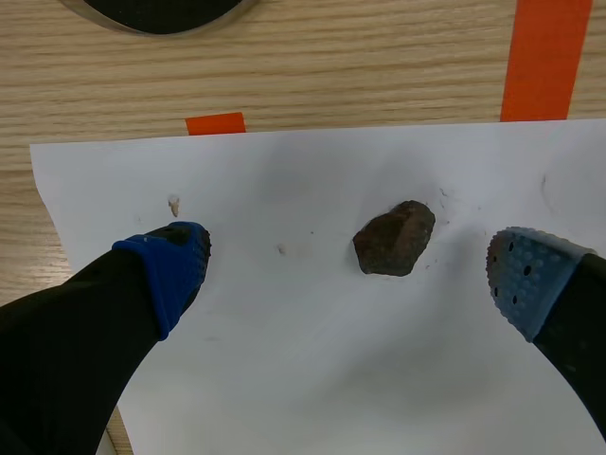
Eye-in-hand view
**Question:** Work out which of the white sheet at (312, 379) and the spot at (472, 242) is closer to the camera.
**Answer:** The spot at (472, 242) is the nearer one.

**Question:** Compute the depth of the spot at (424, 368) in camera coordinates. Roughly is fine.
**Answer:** 17 cm, roughly.

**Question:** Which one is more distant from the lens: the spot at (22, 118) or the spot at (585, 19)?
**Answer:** The spot at (22, 118) is further.

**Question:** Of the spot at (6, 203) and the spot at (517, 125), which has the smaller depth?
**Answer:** The spot at (517, 125) is nearer.

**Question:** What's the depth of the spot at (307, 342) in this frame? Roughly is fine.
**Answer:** 17 cm, roughly.

